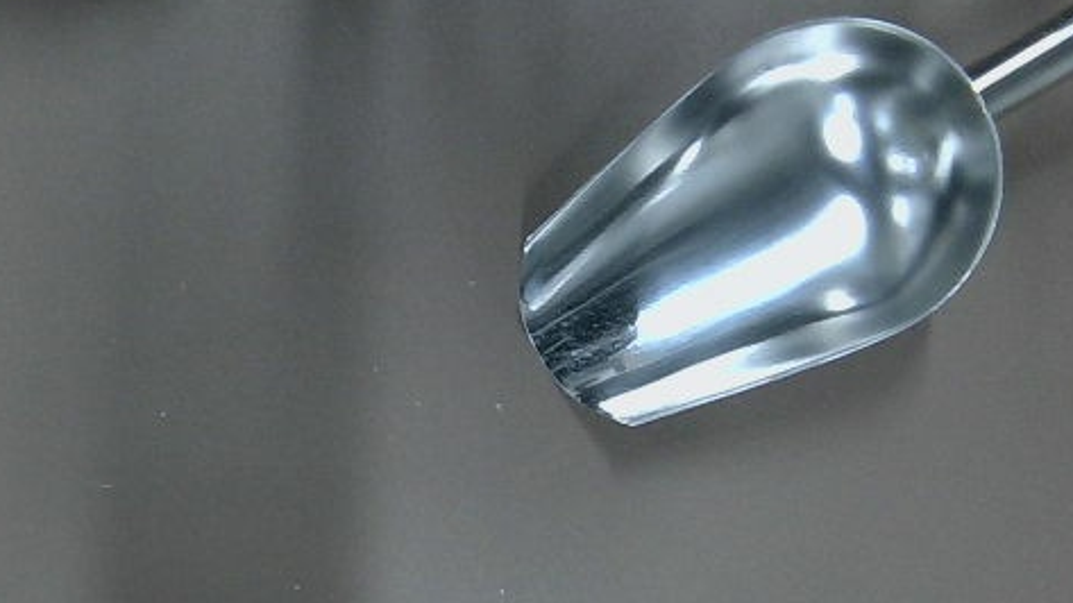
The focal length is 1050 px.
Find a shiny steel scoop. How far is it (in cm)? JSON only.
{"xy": [808, 205], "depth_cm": 33.4}
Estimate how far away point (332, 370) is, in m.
0.362
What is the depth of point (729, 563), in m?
0.360
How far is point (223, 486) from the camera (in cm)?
36.4
